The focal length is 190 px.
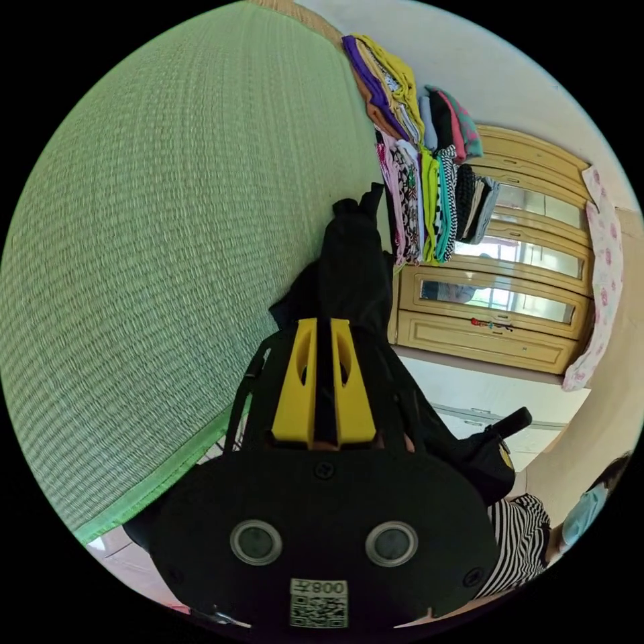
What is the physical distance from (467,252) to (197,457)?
1.655 meters

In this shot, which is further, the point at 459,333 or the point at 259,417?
the point at 459,333

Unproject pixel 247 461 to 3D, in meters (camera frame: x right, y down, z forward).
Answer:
(-0.024, 0.042, 0.048)

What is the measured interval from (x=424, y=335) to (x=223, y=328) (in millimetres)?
1748

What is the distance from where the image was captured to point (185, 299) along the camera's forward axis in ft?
0.365

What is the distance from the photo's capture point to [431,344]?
5.163 feet

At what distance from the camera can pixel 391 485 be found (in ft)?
0.136

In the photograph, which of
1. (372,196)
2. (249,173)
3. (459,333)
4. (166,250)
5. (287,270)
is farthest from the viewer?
(459,333)

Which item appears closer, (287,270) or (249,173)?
(249,173)

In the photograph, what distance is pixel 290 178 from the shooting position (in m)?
0.170

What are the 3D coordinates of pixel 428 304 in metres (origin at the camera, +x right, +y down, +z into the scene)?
(0.875, -0.203, 1.429)

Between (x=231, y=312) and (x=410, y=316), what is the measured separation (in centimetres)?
165.5

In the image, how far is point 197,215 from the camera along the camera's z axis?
0.104 m

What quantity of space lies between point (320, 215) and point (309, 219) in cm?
2.6

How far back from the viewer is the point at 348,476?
0.147 ft

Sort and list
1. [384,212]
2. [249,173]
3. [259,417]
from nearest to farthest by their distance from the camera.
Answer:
[259,417] < [249,173] < [384,212]

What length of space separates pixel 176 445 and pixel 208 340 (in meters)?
0.094

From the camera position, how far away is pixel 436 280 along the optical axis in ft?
4.327

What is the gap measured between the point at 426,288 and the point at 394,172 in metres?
1.168

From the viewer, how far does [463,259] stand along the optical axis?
3.699 feet

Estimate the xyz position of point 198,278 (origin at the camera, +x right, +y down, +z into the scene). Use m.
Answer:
(-0.091, -0.036, 0.117)

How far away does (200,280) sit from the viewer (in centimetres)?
11.9

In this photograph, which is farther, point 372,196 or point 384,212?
point 384,212
